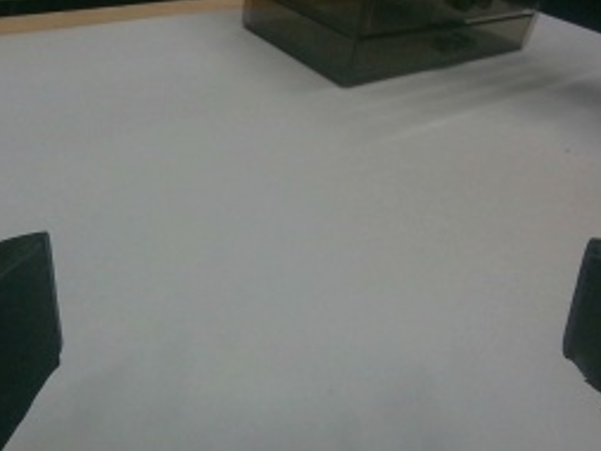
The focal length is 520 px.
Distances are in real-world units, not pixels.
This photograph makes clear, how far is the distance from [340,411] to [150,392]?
0.063 metres

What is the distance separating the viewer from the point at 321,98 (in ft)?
1.168

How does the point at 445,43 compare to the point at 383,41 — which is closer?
the point at 383,41

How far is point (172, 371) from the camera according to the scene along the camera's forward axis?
171mm

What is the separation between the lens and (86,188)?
241 mm

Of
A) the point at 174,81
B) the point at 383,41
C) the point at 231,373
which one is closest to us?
the point at 231,373

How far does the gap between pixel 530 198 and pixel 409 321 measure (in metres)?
0.132

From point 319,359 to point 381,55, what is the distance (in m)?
0.264

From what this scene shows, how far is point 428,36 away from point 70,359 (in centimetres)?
34.7

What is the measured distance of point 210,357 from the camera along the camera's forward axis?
17.8 cm

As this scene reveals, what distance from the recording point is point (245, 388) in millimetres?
171

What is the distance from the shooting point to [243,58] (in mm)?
393

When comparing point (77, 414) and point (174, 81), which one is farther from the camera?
point (174, 81)

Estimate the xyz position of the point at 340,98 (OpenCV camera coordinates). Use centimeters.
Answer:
(2.7, -8.7, 36.0)

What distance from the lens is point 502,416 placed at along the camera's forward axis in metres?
0.179

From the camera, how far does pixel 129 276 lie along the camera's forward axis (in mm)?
201

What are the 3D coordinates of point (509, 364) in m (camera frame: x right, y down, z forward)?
(0.078, 0.052, 0.198)

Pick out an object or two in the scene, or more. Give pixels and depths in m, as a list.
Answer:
- box (390, 22): 0.366 m
